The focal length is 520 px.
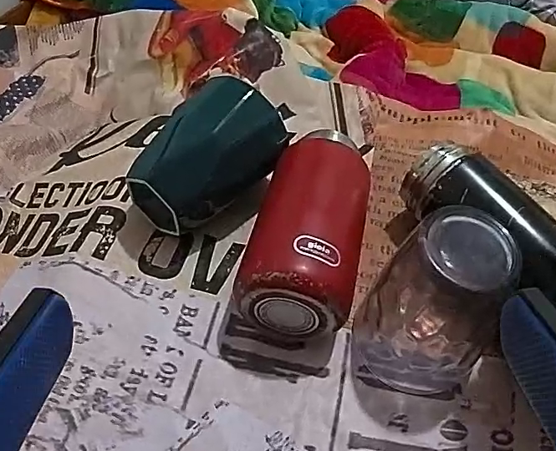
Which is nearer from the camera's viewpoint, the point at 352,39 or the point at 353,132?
the point at 353,132

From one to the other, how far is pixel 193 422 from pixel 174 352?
0.133 ft

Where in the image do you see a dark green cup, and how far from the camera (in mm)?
(206, 154), 285 mm

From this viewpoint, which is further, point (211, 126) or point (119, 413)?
point (211, 126)

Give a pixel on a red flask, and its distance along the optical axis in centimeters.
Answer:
(303,244), 24.7 centimeters

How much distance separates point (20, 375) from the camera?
0.086m

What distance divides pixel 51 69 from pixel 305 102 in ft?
1.047

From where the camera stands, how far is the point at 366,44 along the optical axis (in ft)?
2.130

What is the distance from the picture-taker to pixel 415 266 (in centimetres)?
22.2

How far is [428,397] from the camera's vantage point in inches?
10.07

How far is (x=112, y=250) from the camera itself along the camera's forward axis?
300mm

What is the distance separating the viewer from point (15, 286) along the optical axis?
0.978 feet

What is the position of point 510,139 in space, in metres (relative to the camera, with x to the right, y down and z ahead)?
(0.257, -0.089, 0.522)

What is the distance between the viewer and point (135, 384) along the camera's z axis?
24.7cm

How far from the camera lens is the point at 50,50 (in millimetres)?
599

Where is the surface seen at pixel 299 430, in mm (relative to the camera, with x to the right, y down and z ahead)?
(10, 101, 239)

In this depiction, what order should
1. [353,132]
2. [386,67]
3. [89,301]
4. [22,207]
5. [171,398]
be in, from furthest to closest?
[386,67] > [353,132] > [22,207] > [89,301] > [171,398]

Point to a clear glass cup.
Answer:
(432, 303)

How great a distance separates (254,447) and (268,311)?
0.068 meters

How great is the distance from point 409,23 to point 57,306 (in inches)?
29.43

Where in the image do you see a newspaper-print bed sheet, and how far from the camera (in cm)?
[136, 412], 23.7 cm
